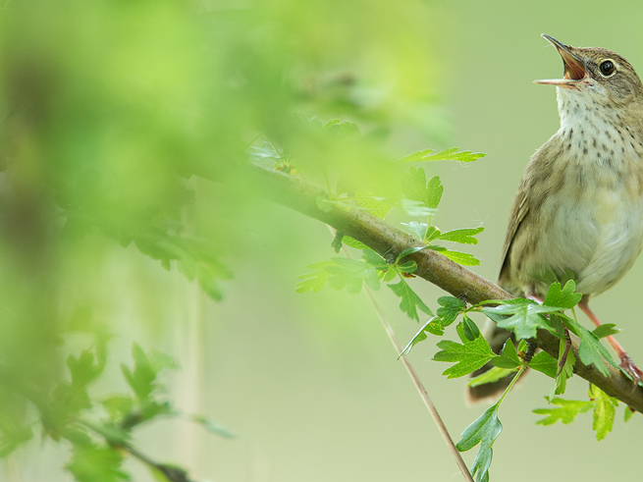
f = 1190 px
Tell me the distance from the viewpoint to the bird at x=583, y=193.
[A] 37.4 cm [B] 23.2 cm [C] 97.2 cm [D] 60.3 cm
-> [A]
